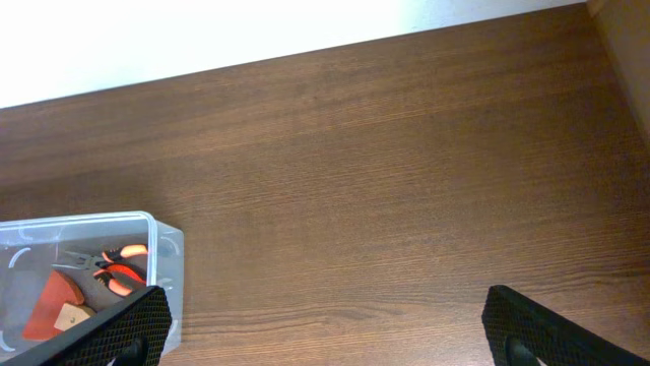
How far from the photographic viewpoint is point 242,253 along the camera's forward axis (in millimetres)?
474

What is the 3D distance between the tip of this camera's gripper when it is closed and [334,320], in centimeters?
37.5

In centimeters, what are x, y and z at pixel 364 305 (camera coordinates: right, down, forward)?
(5.6, 16.5, 43.9)

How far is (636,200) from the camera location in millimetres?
440

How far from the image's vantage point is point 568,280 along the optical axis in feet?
1.387

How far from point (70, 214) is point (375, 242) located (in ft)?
1.566

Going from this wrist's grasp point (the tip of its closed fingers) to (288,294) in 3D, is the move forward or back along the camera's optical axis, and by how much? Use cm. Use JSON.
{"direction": "forward", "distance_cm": 35.8}

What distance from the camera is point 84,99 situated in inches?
22.54

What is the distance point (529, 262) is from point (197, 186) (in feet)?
1.586

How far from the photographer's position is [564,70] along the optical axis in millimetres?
499

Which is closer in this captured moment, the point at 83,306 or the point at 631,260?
the point at 631,260

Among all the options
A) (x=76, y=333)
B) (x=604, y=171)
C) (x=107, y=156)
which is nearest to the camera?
(x=76, y=333)

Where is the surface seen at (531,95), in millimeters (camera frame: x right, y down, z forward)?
(317, -131, 494)

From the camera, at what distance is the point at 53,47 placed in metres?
0.473

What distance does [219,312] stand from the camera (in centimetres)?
45.5

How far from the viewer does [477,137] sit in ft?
1.589

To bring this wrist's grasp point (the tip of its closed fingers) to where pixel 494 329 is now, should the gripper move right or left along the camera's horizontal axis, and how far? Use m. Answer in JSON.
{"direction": "right", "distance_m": 0.047}

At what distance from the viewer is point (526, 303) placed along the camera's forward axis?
3.07 inches

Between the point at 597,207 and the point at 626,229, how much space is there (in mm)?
41

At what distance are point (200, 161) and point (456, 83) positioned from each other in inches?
16.46

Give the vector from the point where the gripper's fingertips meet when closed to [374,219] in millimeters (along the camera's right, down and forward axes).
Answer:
(74, 18, 373)

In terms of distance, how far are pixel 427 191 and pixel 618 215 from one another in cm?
25.1

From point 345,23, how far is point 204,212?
0.360 m

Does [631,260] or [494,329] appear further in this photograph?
[631,260]

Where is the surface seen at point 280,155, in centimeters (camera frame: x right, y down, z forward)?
(-6.3, -4.1, 50.8)

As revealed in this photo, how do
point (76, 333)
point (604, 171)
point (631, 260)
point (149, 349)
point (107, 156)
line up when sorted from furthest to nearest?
point (107, 156) > point (604, 171) > point (631, 260) > point (149, 349) > point (76, 333)

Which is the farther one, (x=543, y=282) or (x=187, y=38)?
(x=187, y=38)
